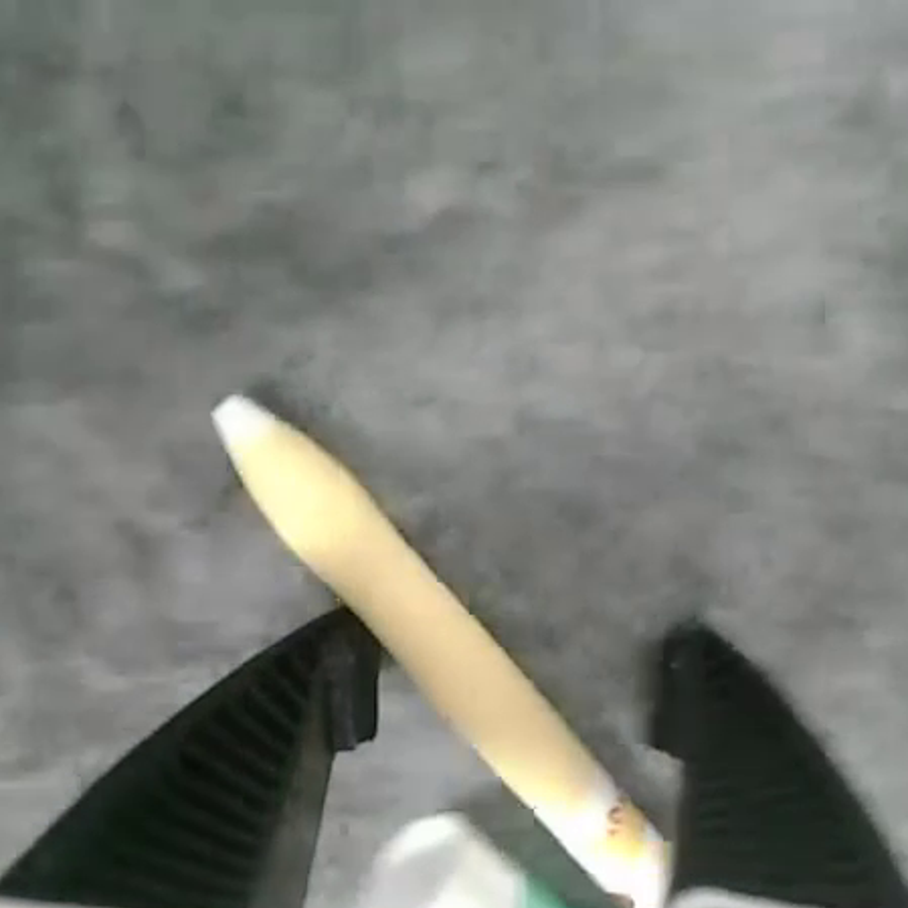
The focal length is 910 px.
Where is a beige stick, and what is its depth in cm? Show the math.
Location: (399, 587)
Opposite edges: (417, 684), (482, 625)
Apparent span = sqrt((482 - 417)^2 + (684 - 625)^2) = 88 px
Physical span: about 1.1 cm
Depth = focal length * physical span / apparent span = 910 * 1.1 / 88 = 11.4 cm
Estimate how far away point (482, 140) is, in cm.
9.5
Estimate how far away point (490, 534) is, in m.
0.11
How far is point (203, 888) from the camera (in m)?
0.08
